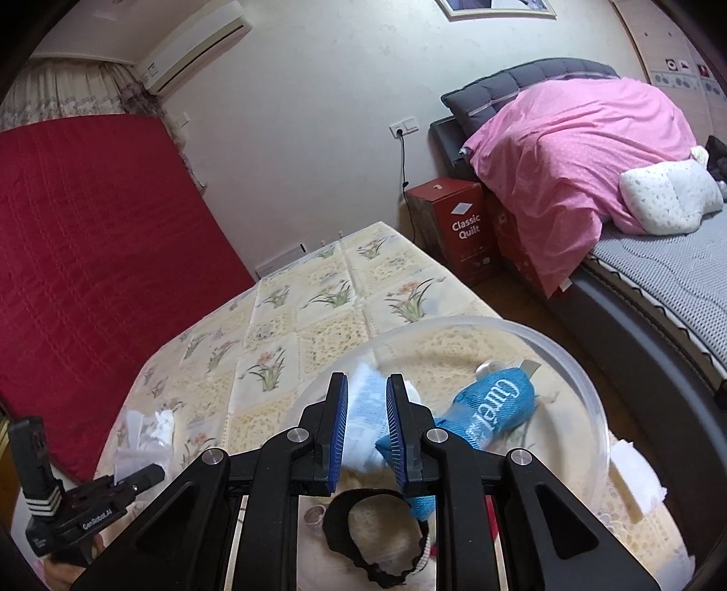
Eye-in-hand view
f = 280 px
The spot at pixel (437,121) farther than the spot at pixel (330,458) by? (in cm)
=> 135.0 cm
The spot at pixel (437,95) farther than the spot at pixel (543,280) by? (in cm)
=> 45.1 cm
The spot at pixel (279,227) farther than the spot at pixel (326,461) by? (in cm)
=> 169.7 cm
